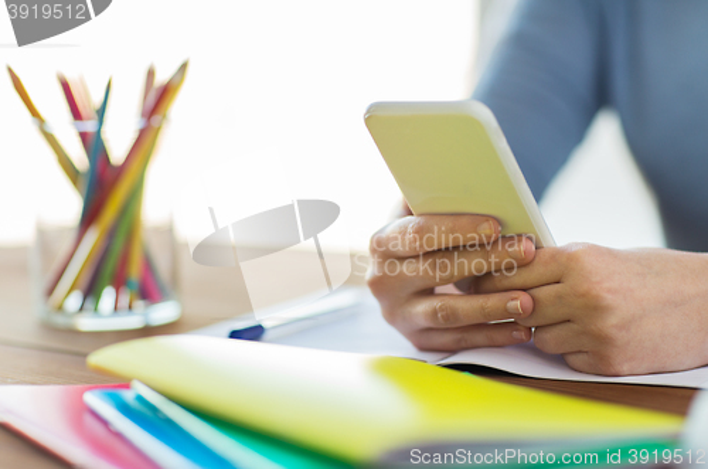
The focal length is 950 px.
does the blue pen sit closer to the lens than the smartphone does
No
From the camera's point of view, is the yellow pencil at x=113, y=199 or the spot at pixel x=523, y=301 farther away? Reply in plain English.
The yellow pencil at x=113, y=199, by depth.
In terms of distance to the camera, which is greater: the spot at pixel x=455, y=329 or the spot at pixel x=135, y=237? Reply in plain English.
Probably the spot at pixel x=135, y=237.
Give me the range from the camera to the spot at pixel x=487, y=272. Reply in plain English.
50.3 cm.
